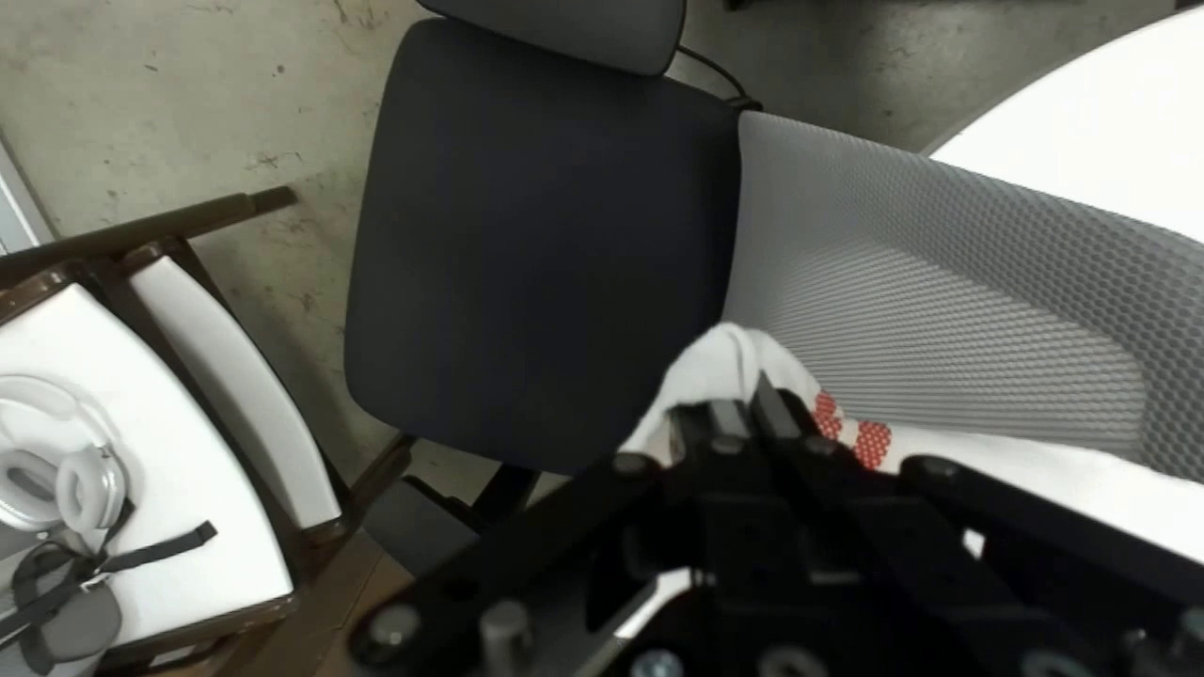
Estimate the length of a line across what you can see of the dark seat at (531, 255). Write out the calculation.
Actual size ≈ 44.9 cm
Endpoints: (362, 209), (720, 307)
Size in the image = √((720 - 362)² + (307 - 209)²) = 371 px
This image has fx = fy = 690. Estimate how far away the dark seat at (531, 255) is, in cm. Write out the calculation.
Distance = focal length · actual size / size in the image = 690 · 44.9 / 371 = 83.5 cm
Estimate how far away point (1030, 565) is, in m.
0.106
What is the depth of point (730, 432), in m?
0.138
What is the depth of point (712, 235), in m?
0.804
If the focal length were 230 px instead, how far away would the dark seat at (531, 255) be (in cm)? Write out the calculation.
Distance = focal length · actual size / size in the image = 230 · 44.9 / 371 = 27.8 cm
